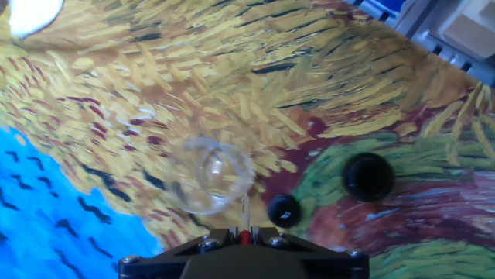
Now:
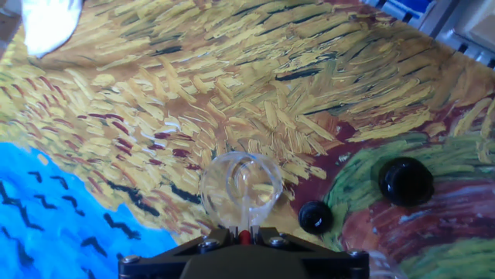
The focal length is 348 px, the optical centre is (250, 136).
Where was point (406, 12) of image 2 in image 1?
[383, 11]
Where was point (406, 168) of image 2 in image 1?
[364, 164]
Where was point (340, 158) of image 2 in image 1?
[310, 153]
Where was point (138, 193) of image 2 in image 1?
[111, 178]
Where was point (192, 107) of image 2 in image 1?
[168, 95]
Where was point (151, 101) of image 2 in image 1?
[128, 86]
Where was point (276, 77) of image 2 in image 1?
[252, 69]
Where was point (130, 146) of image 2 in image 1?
[105, 131]
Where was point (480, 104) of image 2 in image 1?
[452, 106]
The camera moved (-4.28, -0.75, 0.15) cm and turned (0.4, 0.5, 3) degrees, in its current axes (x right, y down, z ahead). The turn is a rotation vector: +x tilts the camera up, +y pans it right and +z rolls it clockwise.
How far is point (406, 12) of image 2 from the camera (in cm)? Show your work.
Match in image 1: (383, 11)
Lens distortion: small
Without the rotation = (383, 11) rotated by (-0.4, -0.5, -3) degrees = (373, 7)
Parallax in x = 373 - 406 = -33 px
Pixels from centre = 373 - 250 = 123 px
Depth = (focal length * move right - pixels from centre * move ahead) / parallax = (348 * (-4.28) - 123 * 0.15) / (-33) = (-1489.44 - 18.45) / (-33) = -1507.89 / (-33) = 45.7 cm
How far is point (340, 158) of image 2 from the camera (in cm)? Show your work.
Match in image 1: (310, 153)
Lens distortion: small
Without the rotation = (310, 153) rotated by (-0.4, -0.5, -3) degrees = (308, 152)
Parallax in x = 308 - 340 = -32 px
Pixels from centre = 308 - 250 = 58 px
Depth = (focal length * move right - pixels from centre * move ahead) / parallax = (348 * (-4.28) - 58 * 0.15) / (-32) = (-1489.44 - 8.7) / (-32) = -1498.14 / (-32) = 46.8 cm
